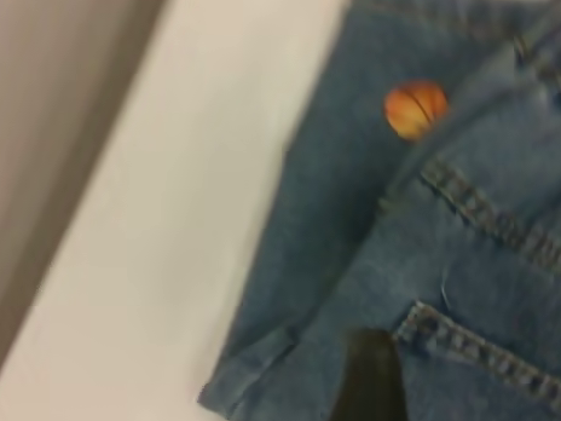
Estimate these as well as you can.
Query: Please report the distance between the lens and the point at <189, 109>.
Result: 14.5 inches.
Query: How long would a straight line from the point at <172, 130> to the point at <279, 286> be?
Result: 3.8 inches.
Query: Tell me how far into the scene the point at <172, 130> sits, measured from the camera.
Result: 14.5 inches.
Query: Need to know the nearer one: the point at <462, 339> or the point at <279, 286>.
Result: The point at <462, 339>.
Query: What's the camera depth reading for the point at <452, 197>?
Result: 12.1 inches.
Query: How far off is the point at <151, 68> from the point at <462, 339>?
Result: 7.8 inches.
